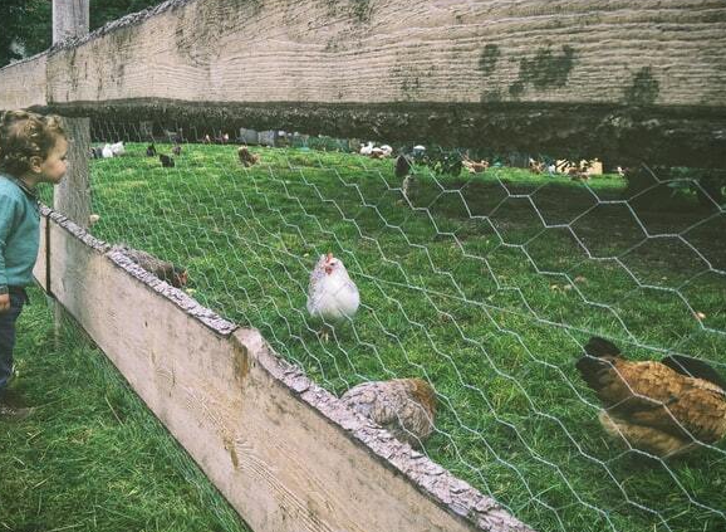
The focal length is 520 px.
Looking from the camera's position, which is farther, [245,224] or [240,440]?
[245,224]

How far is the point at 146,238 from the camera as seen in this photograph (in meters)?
4.41

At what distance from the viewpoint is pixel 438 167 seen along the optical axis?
6404 millimetres

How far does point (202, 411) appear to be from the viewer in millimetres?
1325

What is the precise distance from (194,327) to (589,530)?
4.49ft

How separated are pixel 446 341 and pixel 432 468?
80.2 inches

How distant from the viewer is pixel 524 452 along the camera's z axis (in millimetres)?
1956

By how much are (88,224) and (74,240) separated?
0.56 meters

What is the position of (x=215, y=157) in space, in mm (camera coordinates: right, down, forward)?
(-2718, -1982, 9547)

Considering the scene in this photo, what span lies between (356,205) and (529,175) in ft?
17.1

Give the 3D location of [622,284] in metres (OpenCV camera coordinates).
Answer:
(1.86, 0.14, 3.73)

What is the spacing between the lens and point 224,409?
1.23m

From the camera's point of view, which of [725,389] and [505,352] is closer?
[725,389]

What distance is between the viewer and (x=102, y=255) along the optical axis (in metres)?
1.80

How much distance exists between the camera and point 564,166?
1.27 m

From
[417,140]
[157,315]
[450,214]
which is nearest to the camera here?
[417,140]

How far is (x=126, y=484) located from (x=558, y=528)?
57.7 inches

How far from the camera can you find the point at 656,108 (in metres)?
0.53

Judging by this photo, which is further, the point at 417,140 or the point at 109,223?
the point at 109,223

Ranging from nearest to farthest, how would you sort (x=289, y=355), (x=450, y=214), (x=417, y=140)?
(x=417, y=140)
(x=289, y=355)
(x=450, y=214)

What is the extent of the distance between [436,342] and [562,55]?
2.32 metres

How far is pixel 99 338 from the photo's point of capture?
1.95 m

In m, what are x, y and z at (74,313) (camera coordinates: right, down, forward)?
(-1.22, 0.20, 2.17)
